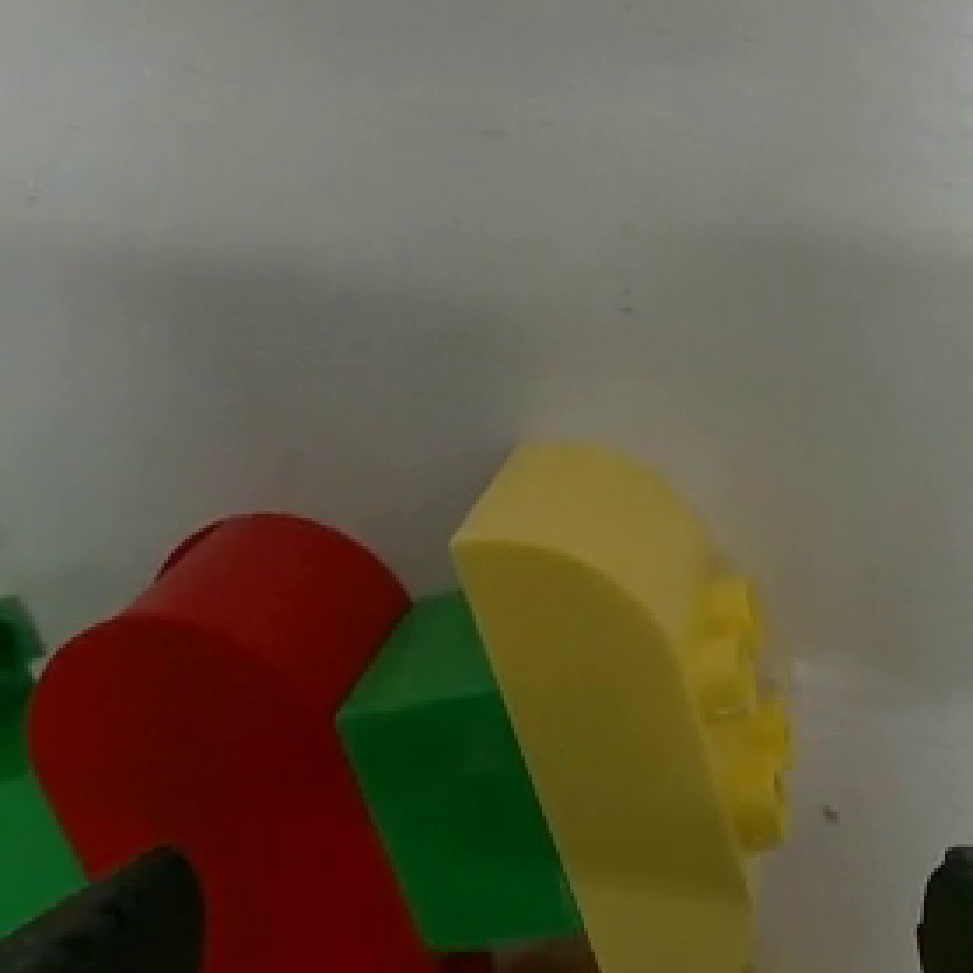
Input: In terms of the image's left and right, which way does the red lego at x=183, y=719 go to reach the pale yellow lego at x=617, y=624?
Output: right
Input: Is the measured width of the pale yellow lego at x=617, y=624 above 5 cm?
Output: nope
